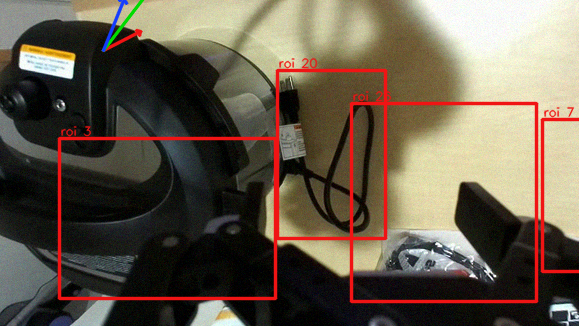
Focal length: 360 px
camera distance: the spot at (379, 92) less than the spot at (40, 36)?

No.

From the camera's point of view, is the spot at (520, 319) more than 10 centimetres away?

No.

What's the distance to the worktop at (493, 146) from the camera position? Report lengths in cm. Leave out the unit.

46.4

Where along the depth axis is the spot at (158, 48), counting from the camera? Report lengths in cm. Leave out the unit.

31.9

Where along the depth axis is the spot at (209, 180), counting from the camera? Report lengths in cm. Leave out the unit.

30.6

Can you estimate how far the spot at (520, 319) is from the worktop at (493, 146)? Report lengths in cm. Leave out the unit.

45.6

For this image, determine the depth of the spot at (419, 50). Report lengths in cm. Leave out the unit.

45.1

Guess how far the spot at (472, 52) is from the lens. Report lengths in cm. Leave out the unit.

43.4

